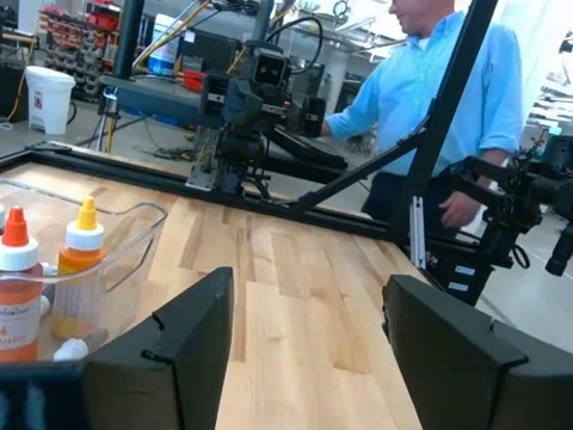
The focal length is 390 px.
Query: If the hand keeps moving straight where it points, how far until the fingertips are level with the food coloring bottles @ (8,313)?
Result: 12.7 centimeters.
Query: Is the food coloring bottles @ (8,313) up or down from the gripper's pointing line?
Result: Down.
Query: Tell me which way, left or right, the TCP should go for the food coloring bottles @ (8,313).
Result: Left.
